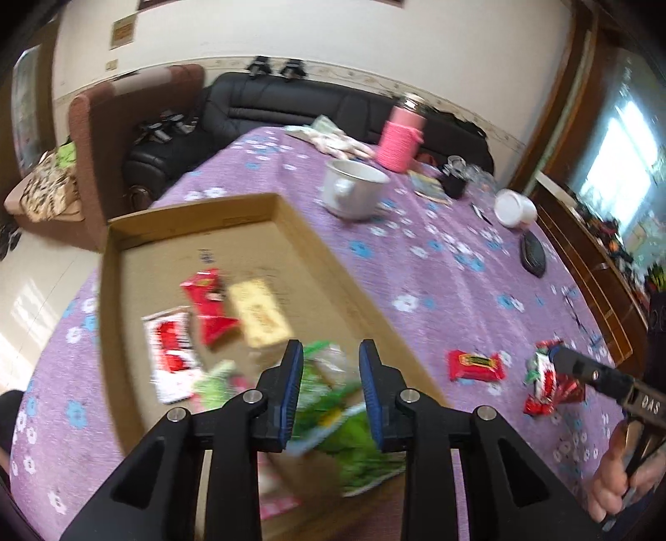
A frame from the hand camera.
Q: Work out whether the cardboard tray or the red snack packet at (463, 365) is the more distant one.
A: the cardboard tray
Q: 20cm of clearance, enough for the white mug at (352, 184)? Answer yes or no.
A: yes
Q: how far is the red snack packet at (463, 365) from the cardboard tray at (253, 235) in real life
Roughly is fine.
A: roughly 26cm
